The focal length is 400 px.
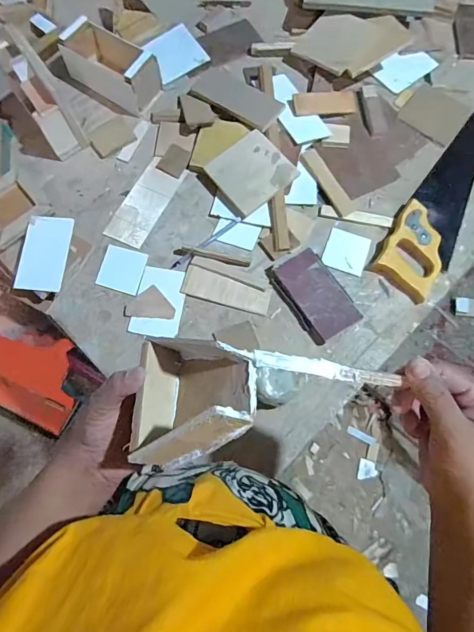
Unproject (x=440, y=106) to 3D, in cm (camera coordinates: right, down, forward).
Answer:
(36.5, -37.6, 71.6)

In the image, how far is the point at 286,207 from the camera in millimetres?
662

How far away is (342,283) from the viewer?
2.059 ft

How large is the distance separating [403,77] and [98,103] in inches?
22.24

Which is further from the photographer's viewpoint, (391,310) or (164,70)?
(164,70)

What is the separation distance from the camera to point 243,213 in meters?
0.646

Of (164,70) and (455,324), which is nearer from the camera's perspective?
(164,70)

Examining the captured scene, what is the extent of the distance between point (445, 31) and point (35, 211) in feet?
2.697

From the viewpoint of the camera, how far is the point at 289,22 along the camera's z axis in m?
0.770

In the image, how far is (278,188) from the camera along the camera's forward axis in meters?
0.642

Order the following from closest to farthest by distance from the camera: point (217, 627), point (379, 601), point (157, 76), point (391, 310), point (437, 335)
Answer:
1. point (217, 627)
2. point (379, 601)
3. point (391, 310)
4. point (157, 76)
5. point (437, 335)

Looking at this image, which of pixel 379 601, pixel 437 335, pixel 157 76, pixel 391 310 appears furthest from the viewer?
pixel 437 335

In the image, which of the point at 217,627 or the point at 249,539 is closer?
the point at 217,627

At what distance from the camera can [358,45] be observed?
2.278ft

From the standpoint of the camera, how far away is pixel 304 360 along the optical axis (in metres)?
0.285

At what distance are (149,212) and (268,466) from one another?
43.9 centimetres

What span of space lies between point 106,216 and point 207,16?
462 mm

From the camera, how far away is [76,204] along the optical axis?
0.668 meters

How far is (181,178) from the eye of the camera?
2.213ft

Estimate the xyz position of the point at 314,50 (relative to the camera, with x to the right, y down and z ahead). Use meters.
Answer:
(0.141, -0.482, 0.717)

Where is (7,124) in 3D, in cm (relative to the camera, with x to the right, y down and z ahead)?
(-41.0, -34.4, 69.1)

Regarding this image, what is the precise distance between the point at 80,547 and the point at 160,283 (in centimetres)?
41.0

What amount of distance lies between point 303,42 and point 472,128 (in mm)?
343
